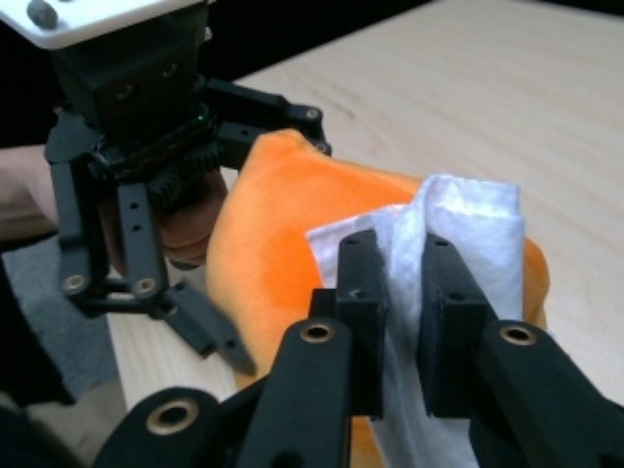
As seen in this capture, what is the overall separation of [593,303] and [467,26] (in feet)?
1.445

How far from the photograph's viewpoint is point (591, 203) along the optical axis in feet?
0.882

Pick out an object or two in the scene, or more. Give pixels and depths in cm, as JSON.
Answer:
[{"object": "white wipe", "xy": [486, 246], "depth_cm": 10.4}]

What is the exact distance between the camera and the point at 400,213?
0.103m

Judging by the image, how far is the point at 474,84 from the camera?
417 millimetres

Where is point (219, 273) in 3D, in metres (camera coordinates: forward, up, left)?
(0.122, -0.011, 0.026)

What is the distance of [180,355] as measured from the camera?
26.2 cm

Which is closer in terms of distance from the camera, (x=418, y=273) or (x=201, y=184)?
(x=418, y=273)

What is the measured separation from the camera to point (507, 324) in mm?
67

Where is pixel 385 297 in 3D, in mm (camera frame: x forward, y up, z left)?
(84, -13, -15)

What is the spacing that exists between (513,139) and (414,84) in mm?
146

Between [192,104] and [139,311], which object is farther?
[192,104]

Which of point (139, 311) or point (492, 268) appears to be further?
point (139, 311)

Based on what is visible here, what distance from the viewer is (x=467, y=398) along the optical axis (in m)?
0.073

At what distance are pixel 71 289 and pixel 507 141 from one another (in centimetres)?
32.3

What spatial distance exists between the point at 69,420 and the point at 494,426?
14.44 inches

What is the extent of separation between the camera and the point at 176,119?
0.193 meters

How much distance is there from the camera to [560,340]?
0.208 metres
